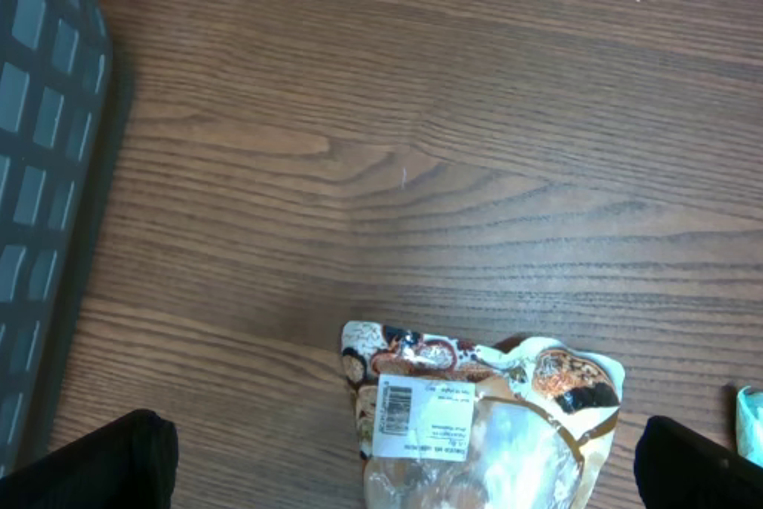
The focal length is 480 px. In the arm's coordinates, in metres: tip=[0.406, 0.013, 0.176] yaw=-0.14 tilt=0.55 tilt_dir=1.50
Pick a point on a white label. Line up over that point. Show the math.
White label: pixel (425, 407)
Where the gripper would land: (410, 361)
Error right in the image ≈ 0.008 m
Error up in the image ≈ -0.022 m
Image right, in the arm's axes = (cos(yaw), sin(yaw)) = (cos(-0.14), sin(-0.14)) = (0.990, -0.140)
Image up, in the arm's axes = (-sin(yaw), cos(yaw)) = (0.140, 0.990)
Move = error right · image right + error up · image up = 0.008 · (0.990, -0.140) + (-0.022) · (0.140, 0.990) = (0.005, -0.023) m
Goal = tip + move = (0.406, 0.013) + (0.005, -0.023) = (0.411, -0.010) m
Length of the move = √(0.005² + (-0.023)²) = 0.024 m
Lined up before the move (within 0.02 m)? 0.024 ≥ 0.02, so no
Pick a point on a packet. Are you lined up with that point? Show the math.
Packet: pixel (484, 422)
Where the gripper would land: (410, 361)
Error right in the image ≈ 0.037 m
Error up in the image ≈ -0.029 m
Image right, in the arm's axes = (cos(yaw), sin(yaw)) = (cos(-0.14), sin(-0.14)) = (0.990, -0.140)
Image up, in the arm's axes = (-sin(yaw), cos(yaw)) = (0.140, 0.990)
Move = error right · image right + error up · image up = 0.037 · (0.990, -0.140) + (-0.029) · (0.140, 0.990) = (0.033, -0.034) m
Goal = tip + move = (0.406, 0.013) + (0.033, -0.034) = (0.439, -0.021) m
Length of the move = √(0.033² + (-0.034)²) = 0.047 m
Lined up (within 0.02 m)? 0.047 ≥ 0.02, so no
